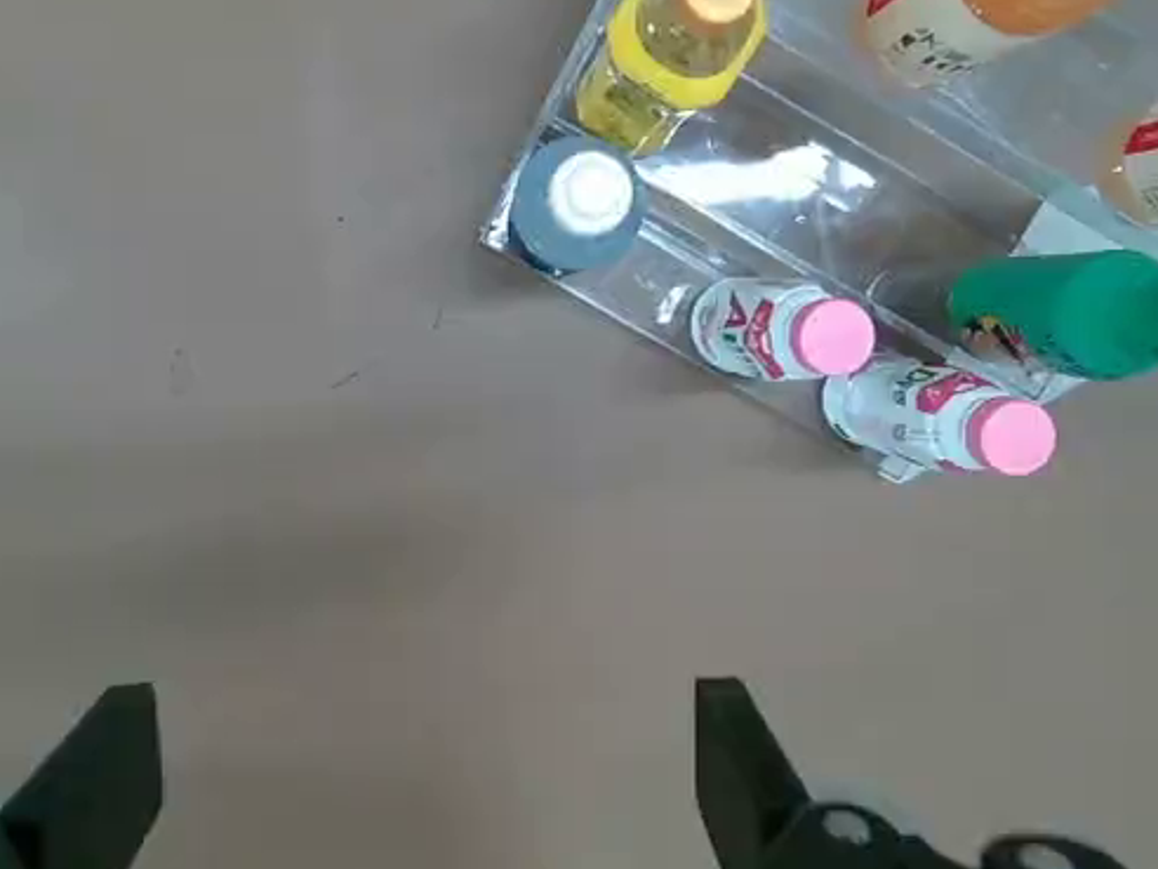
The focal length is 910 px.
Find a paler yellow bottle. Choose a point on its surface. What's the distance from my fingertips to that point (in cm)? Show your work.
Where the fingertips would meet: at (435, 686), depth ~ 15.6 cm
Paler yellow bottle: at (688, 22), depth ~ 34.7 cm
Ahead = object depth - fingertip depth = 34.7 - 15.6 = 19.1 cm
Right of the fingertips ~ 8.6 cm
Down from the fingertips ~ -18.6 cm
Total distance = sqrt(ahead**2 + right**2 + down**2) = sqrt(19.1**2 + 8.6**2 + (-18.6)**2) = 28.0 cm
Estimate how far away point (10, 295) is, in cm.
65.4
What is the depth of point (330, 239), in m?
0.65
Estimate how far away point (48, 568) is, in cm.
66.9
